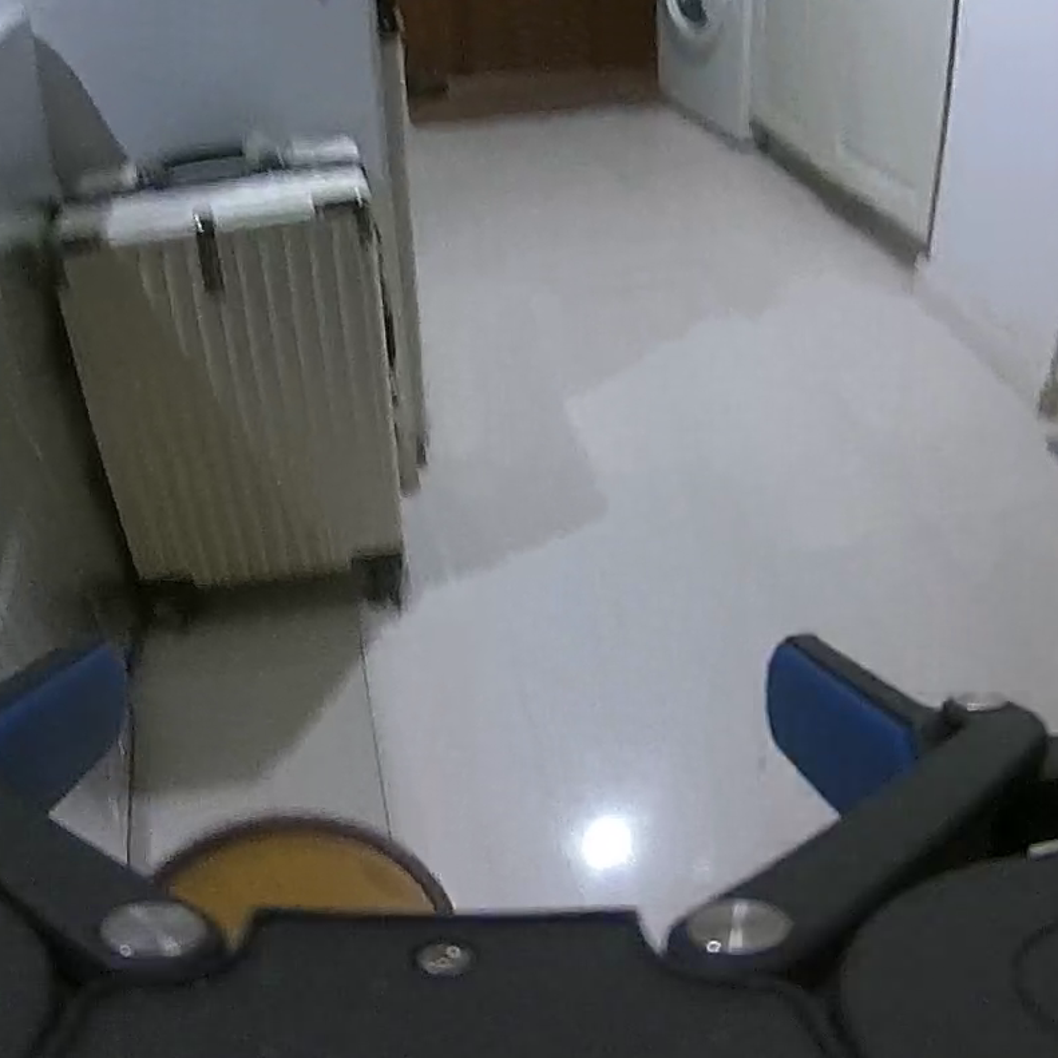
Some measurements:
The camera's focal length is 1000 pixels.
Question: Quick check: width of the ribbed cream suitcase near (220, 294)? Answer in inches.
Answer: Approx. 13.4 inches.

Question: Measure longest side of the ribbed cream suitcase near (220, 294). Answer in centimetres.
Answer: Approx. 51.8 centimetres.

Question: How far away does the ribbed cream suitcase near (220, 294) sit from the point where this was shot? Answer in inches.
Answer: Approx. 39.7 inches.

